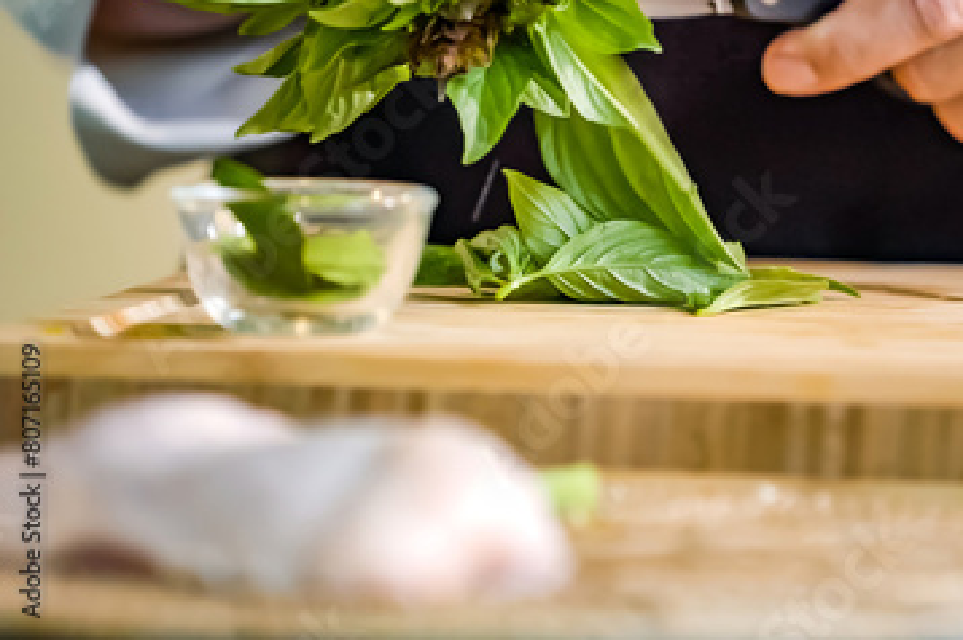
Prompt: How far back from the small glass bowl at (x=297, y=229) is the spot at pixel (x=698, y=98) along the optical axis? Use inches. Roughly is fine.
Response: 11 inches

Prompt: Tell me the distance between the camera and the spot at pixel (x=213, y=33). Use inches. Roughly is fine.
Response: 38 inches

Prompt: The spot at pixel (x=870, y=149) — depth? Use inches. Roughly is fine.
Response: 35 inches

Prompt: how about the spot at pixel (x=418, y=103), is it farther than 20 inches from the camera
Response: Yes

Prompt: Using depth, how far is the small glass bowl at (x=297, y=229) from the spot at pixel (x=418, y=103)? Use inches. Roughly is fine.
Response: 11 inches

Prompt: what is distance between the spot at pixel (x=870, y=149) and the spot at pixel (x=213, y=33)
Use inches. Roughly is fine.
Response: 10 inches

